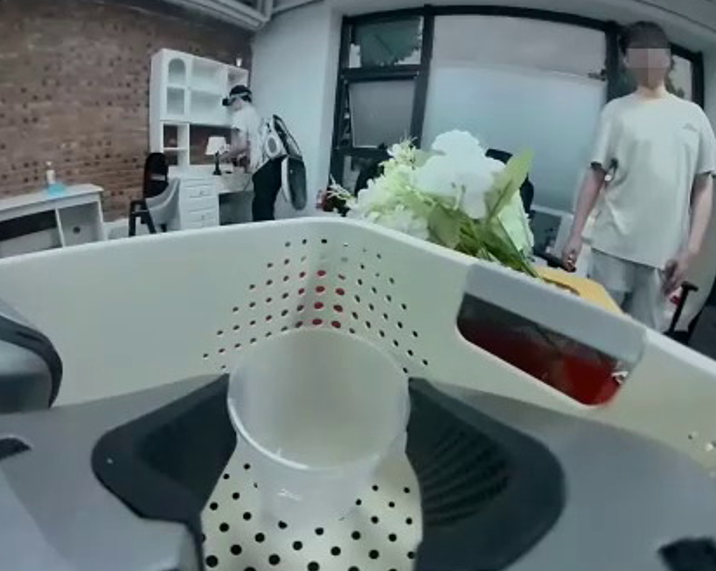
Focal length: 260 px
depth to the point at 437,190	0.19 metres
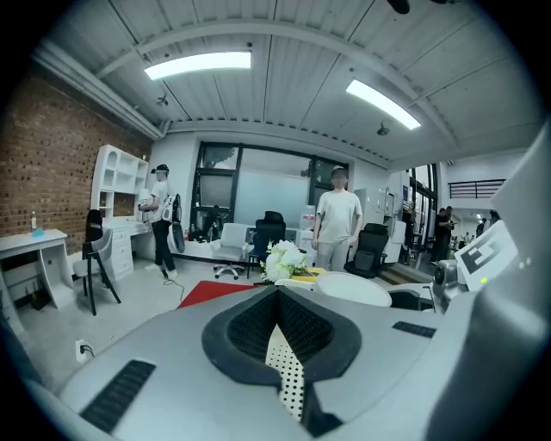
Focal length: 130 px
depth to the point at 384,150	2.23 metres
